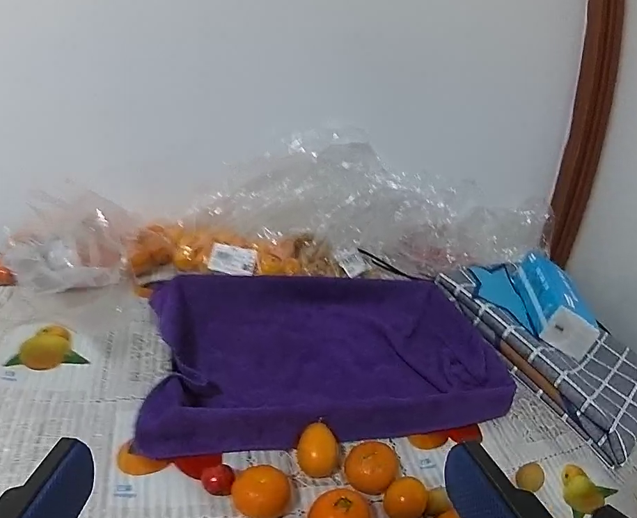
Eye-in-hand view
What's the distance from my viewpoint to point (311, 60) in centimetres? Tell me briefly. Measured from the camera, point (311, 60) is 56 centimeters away.
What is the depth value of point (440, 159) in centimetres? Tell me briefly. The range from the camera to point (440, 159) is 69 centimeters.
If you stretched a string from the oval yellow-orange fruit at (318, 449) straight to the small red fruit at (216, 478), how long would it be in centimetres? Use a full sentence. Measured in 3D, the distance from the oval yellow-orange fruit at (318, 449) to the small red fruit at (216, 478) is 8 centimeters.
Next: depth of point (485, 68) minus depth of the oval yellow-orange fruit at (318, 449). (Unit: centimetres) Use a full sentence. Behind the oval yellow-orange fruit at (318, 449), at a greater camera distance, sits point (485, 68), by 34 centimeters.
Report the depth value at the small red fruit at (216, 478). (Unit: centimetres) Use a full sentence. The estimated depth of the small red fruit at (216, 478) from the camera is 26 centimeters.
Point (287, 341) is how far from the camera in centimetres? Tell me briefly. Along the camera's viewing axis, point (287, 341) is 44 centimeters out.
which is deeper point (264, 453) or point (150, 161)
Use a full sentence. In terms of distance to the camera, between point (264, 453) and point (150, 161) the larger belongs to point (150, 161).
